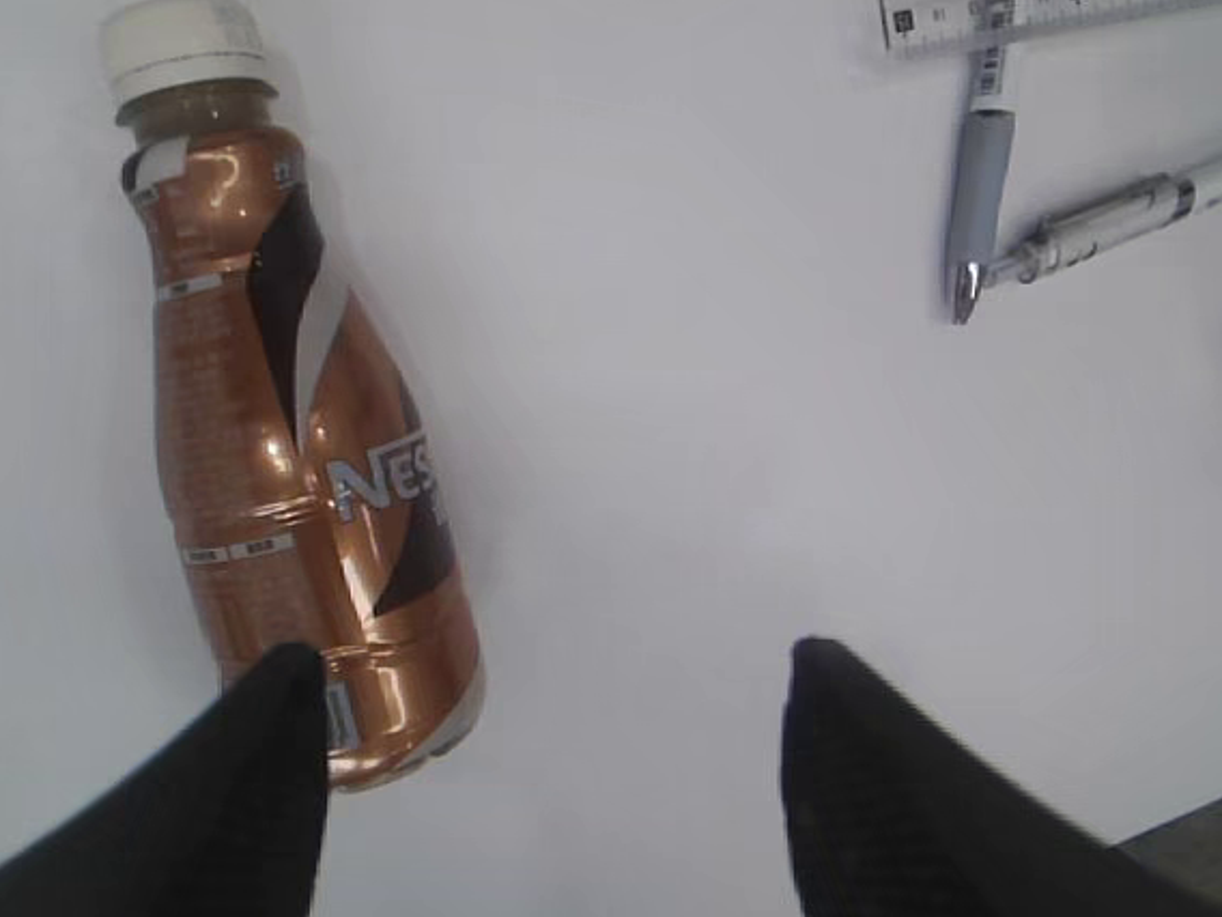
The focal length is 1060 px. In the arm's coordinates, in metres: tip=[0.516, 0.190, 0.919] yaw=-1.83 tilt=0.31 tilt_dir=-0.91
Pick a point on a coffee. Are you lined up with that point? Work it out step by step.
Coffee: at (291, 418)
Going straight down, the gripper lands at: (453, 517)
Error right in the picture ≈ -0.033 m
Error up in the picture ≈ 0.023 m
Picture right, in the arm's axes = (cos(yaw), sin(yaw)) = (cos(-1.83), sin(-1.83)) = (-0.256, -0.967)
Picture up, in the arm's axes = (-sin(yaw), cos(yaw)) = (0.967, -0.256)
Move = error right * picture right + error up * picture up = -0.033 * (-0.256, -0.967) + 0.023 * (0.967, -0.256) = (0.031, 0.026) m
Target = tip + move = (0.516, 0.190) + (0.031, 0.026) = (0.547, 0.216) m
Length of the move = sqrt(0.031^2 + 0.026^2) = 0.040 m
Lined up (within 0.02 m)? 0.040 >= 0.02, so no
